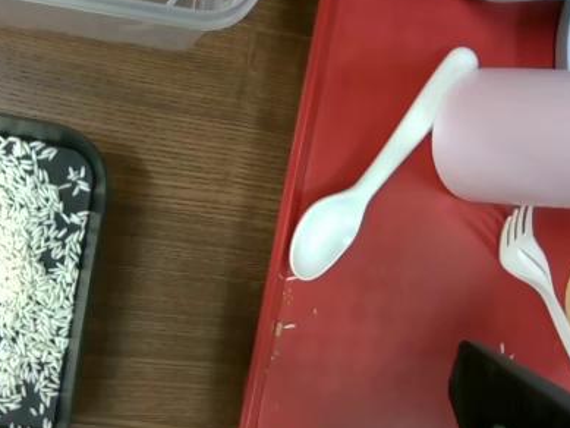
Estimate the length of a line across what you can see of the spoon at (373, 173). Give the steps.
Actual size ≈ 15.8 cm
Edge pixels: (293, 270), (474, 53)
Size in pixels = √((474 − 293)² + (270 − 53)²) = 283 px
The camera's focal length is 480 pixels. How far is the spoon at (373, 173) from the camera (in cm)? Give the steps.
Distance from the camera = focal length × actual size / size in pixels = 480 × 15.8 / 283 = 26.8 cm
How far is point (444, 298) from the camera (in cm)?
28.6
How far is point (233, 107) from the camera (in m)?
0.26
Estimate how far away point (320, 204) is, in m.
0.26
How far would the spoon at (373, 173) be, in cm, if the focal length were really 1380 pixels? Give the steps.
Distance from the camera = focal length × actual size / size in pixels = 1380 × 15.8 / 283 = 77.0 cm
